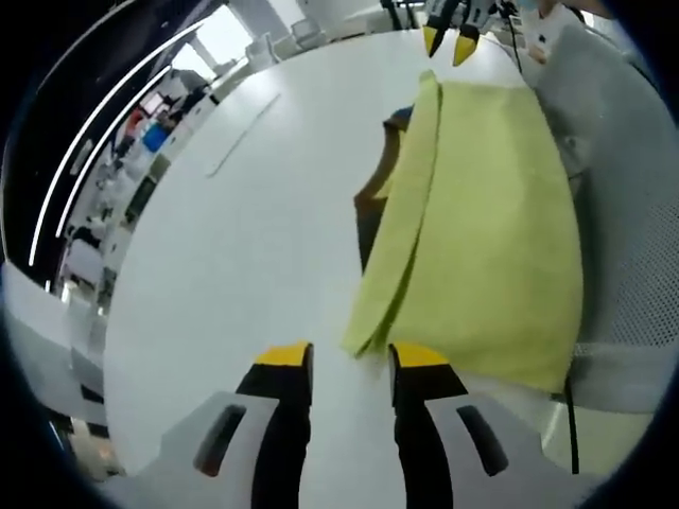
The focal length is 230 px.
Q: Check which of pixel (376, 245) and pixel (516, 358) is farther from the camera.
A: pixel (376, 245)
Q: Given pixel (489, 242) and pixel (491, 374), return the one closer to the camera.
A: pixel (491, 374)
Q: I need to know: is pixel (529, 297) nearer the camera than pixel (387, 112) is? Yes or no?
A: yes
